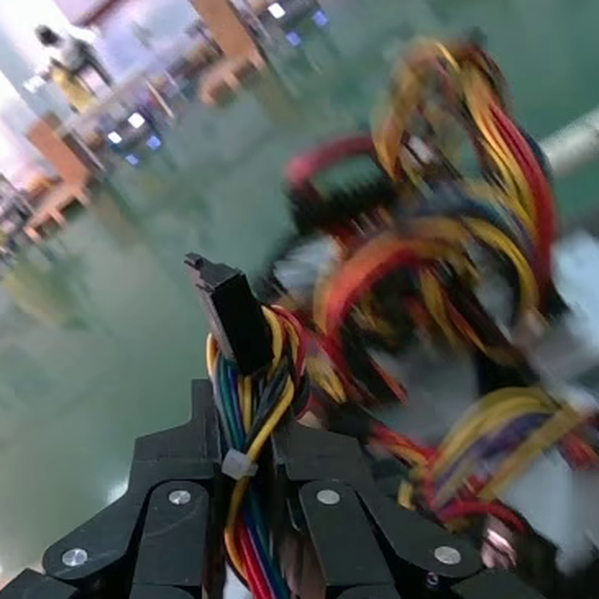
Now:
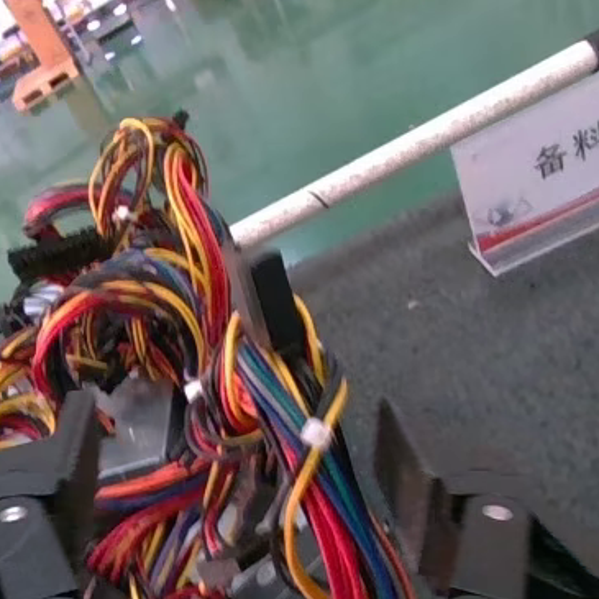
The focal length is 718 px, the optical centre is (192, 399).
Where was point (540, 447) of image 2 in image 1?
out of view
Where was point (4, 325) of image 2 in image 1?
[259, 296]
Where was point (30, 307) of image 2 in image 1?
[286, 273]
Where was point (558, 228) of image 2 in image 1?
out of view
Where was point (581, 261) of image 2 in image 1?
out of view
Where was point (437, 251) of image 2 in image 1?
out of view
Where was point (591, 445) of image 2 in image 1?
out of view
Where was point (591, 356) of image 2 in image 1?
out of view
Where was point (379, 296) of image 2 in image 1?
out of view
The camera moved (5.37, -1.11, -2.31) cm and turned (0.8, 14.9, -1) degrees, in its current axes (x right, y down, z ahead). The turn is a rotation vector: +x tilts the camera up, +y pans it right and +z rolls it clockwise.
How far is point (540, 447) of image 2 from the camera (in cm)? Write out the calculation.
Match in image 1: out of view, so can't triangulate
Depth ≈ 41.5 cm
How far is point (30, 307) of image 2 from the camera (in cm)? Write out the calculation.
Match in image 1: (286, 273)
Lens distortion: small
With the camera's turn undone = (286, 273) rotated by (-0.8, -14.9, 1) degrees = (100, 283)
Disparity in x = 100 − 30 = 70 px
Pixels from centre = 100 − 192 = -92 px
Depth = (focal length × move right − pixels from centre × move ahead) / disparity = (718 × 5.37 − (-92) × (-2.31)) / 70 = (3855.66 − 212.52) / 70 = 3643.14 / 70 = 52.0 cm
